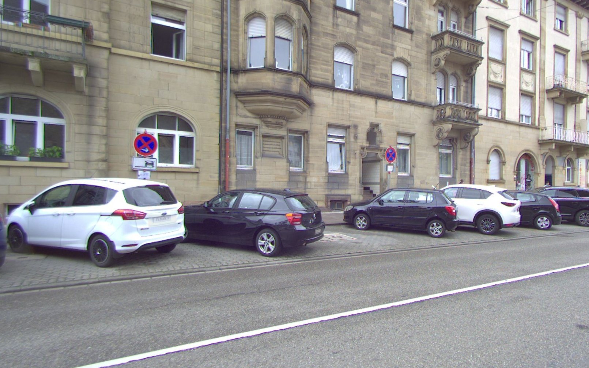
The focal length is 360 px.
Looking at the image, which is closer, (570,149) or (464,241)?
(464,241)

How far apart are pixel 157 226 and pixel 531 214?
14100mm

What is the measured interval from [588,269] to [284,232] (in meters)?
5.98

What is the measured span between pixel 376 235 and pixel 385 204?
154 centimetres

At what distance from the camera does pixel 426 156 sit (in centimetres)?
1909

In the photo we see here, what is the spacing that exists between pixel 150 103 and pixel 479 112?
18376 millimetres

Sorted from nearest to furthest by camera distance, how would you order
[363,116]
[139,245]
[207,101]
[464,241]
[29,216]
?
[139,245] → [29,216] → [464,241] → [207,101] → [363,116]

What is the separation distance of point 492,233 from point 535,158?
16.2 metres

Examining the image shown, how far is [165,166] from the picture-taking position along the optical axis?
42.7 feet

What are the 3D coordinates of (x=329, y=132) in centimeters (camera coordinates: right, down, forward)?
(164, -229, 1643)

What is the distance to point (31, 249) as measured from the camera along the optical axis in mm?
8033

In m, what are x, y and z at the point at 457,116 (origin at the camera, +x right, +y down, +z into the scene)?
(8.77, -3.52, 18.86)

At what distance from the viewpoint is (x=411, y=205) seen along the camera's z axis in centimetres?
1151

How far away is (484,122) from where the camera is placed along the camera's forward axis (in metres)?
21.4

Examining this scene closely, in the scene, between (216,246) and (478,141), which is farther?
(478,141)

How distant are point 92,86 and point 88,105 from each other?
610 mm

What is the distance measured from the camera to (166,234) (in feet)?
24.3

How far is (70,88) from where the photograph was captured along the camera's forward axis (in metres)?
11.4

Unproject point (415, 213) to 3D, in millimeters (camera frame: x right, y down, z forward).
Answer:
(3929, 928, 11422)

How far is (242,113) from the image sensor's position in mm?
14369

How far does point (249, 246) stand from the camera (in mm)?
8838

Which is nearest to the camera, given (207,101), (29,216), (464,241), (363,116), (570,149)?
(29,216)

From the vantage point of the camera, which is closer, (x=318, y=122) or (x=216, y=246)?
(x=216, y=246)
